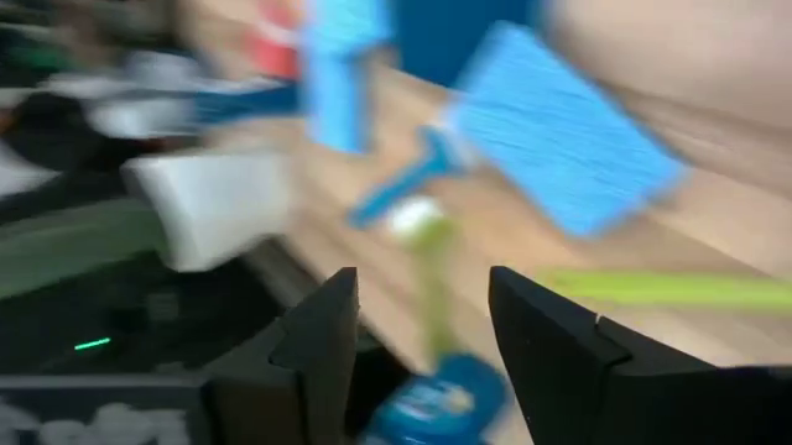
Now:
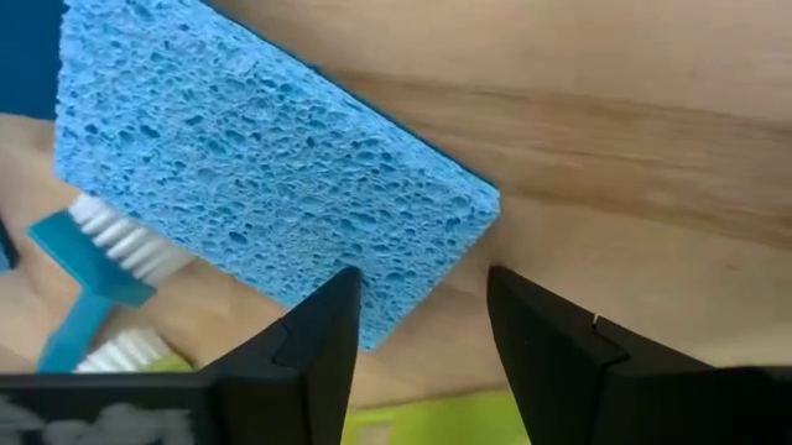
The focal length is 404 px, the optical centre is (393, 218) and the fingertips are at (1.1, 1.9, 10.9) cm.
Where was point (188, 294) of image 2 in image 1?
[473, 185]
